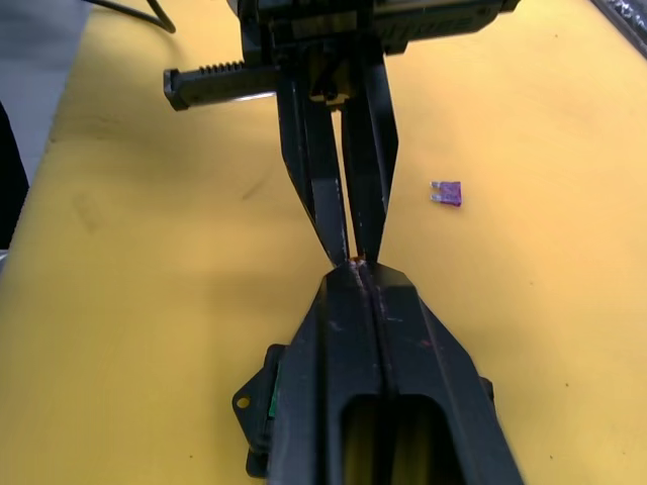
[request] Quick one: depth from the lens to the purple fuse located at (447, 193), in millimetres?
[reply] Roughly 242 millimetres from the viewpoint.
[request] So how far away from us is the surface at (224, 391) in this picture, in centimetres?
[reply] Depth: 16.0 centimetres.
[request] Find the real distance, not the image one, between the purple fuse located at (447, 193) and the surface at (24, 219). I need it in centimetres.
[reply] About 23.1 centimetres apart.
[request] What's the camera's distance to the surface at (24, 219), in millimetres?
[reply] Somewhere near 195 millimetres.
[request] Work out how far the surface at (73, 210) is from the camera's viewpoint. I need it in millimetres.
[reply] It's about 201 millimetres away.
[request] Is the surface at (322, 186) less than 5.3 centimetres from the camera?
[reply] nope
